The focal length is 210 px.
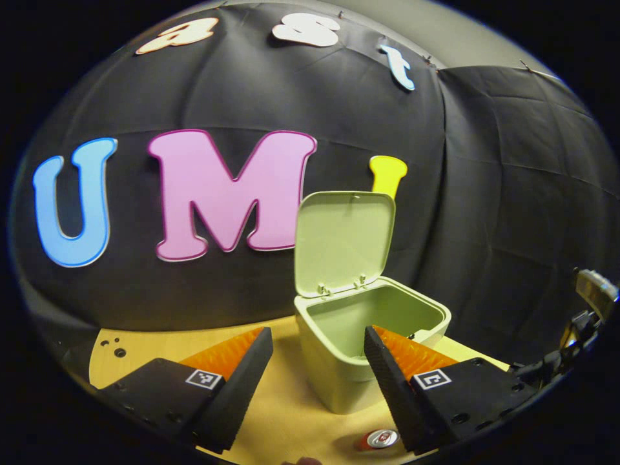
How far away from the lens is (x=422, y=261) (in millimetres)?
819

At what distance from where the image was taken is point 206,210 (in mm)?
399

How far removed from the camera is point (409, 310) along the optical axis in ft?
1.066

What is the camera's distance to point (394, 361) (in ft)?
0.285

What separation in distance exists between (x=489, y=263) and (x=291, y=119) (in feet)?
3.012

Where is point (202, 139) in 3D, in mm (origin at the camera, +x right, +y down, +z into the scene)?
(-221, -218, 346)

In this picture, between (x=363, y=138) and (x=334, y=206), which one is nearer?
(x=334, y=206)

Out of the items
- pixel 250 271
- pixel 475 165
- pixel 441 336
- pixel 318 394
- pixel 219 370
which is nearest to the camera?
pixel 219 370

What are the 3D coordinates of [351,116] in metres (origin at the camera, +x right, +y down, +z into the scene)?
(0.111, -0.362, 0.479)

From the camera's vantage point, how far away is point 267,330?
0.134 metres

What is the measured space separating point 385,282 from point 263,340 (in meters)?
0.316

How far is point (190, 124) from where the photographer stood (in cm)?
32.6

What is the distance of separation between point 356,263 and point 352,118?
17.13 inches

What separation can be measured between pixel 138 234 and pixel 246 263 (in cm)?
27.7

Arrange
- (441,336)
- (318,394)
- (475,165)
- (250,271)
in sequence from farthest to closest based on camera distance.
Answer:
(475,165), (250,271), (318,394), (441,336)

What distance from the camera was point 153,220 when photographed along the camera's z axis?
349mm

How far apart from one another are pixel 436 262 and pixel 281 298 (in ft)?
2.263

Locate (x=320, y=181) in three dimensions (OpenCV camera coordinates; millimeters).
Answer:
(26, -144, 495)

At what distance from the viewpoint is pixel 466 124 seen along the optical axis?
0.625 meters

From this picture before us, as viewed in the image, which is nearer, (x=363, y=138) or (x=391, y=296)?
(x=391, y=296)

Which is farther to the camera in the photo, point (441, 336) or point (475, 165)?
point (475, 165)

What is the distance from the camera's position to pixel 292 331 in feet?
1.884

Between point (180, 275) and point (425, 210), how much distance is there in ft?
2.816
